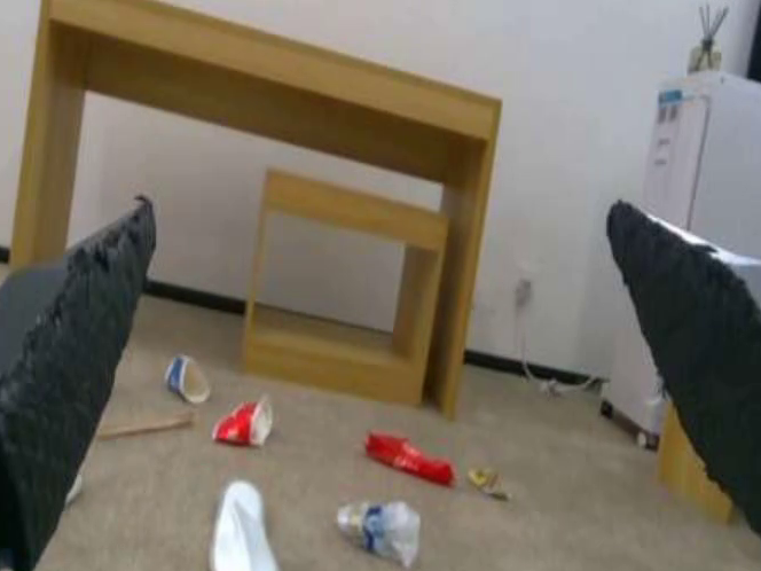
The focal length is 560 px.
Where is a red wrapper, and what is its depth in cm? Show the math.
Position in the image: (385, 448)
Edges: (367, 440), (453, 475)
Span in the image = sqrt((453 - 367)^2 + (475 - 440)^2) = 93 px
Real span: about 21.0 cm
Distance = focal length * real span / span in the image = 560 * 21.0 / 93 = 126.5 cm
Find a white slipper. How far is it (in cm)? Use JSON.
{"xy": [241, 563], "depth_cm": 86.6}
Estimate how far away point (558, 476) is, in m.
1.537
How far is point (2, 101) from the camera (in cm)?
206.1
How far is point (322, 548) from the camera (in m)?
0.993
